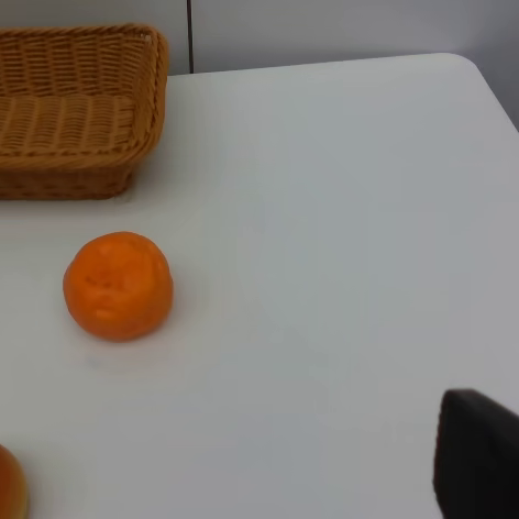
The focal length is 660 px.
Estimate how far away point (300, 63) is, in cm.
66.9
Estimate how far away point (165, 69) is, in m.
0.568
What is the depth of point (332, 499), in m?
0.365
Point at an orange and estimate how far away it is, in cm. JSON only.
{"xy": [118, 285], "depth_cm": 41.9}
